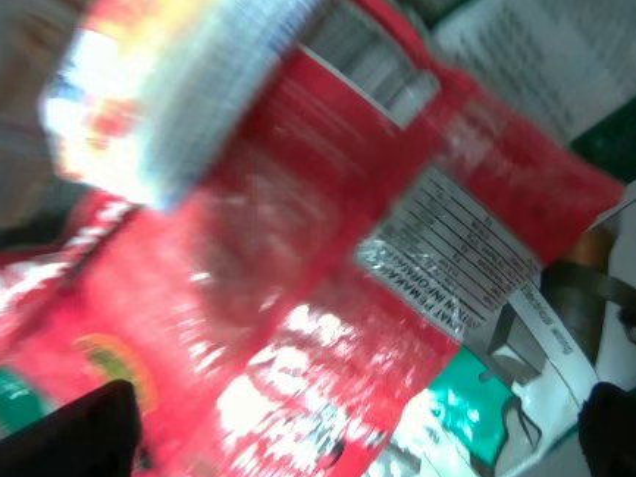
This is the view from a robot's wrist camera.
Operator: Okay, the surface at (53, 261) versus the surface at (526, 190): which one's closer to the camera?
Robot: the surface at (526, 190)
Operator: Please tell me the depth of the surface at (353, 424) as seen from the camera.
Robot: 13.2 cm
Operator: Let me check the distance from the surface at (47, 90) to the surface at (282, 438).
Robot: 11.2 cm
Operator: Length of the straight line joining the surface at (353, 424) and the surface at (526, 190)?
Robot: 7.9 cm
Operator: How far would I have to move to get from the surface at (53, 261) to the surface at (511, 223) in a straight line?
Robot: 12.7 cm
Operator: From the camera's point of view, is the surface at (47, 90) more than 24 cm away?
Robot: no
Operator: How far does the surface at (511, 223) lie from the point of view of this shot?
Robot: 11.9 cm
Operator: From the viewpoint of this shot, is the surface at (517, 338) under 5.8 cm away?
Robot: no
